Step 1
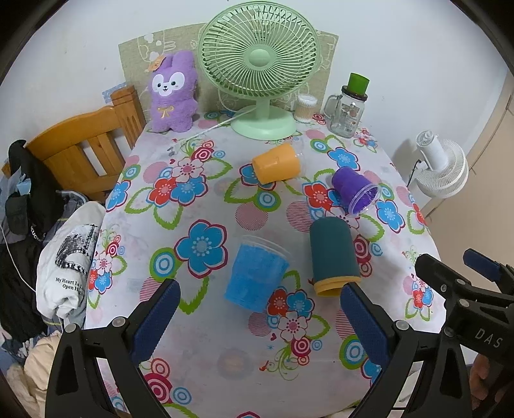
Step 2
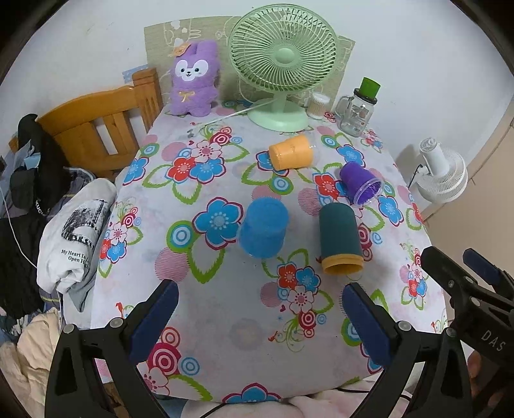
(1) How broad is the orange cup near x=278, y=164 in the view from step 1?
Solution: 0.081 metres
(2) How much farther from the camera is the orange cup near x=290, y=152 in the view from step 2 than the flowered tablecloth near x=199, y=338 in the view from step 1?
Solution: 0.126 metres
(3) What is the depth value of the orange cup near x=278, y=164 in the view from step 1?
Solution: 0.330 metres
